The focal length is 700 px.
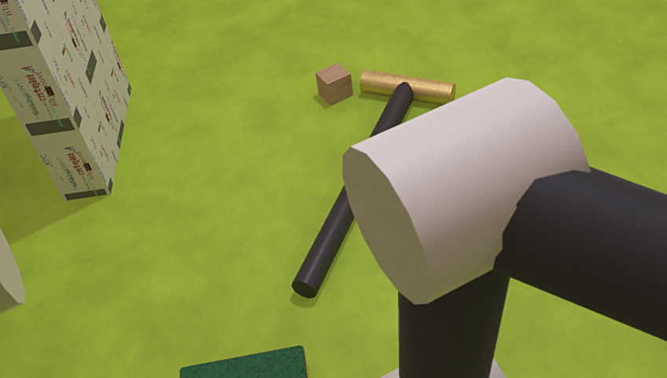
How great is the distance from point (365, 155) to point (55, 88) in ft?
1.756

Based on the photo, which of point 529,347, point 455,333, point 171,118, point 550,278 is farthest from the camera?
point 171,118

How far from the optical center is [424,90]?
811 mm

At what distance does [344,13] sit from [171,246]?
443 millimetres

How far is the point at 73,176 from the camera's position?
2.482 ft

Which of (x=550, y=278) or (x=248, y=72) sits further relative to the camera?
(x=248, y=72)

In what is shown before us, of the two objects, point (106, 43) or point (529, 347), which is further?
point (106, 43)

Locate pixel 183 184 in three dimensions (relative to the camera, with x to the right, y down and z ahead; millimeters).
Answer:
(-166, -5, 778)

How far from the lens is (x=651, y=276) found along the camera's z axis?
21.2cm

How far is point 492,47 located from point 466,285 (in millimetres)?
689

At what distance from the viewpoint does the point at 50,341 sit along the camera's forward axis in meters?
0.651

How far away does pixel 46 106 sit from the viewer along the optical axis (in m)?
0.689

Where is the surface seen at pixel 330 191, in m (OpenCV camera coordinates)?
(-0.003, 0.003, 0.745)

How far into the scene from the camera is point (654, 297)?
0.213 m

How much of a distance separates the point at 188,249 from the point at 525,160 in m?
0.536

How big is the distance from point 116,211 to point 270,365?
0.291m

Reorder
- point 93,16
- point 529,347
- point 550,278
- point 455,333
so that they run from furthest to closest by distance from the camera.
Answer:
point 93,16, point 529,347, point 455,333, point 550,278

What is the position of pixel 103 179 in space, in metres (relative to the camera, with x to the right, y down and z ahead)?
(-0.250, -0.010, 0.763)

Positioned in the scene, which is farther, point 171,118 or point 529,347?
point 171,118

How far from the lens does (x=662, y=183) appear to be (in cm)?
70.0

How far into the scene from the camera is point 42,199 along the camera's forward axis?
78.7 centimetres

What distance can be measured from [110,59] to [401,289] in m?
0.690

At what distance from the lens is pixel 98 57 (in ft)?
2.636
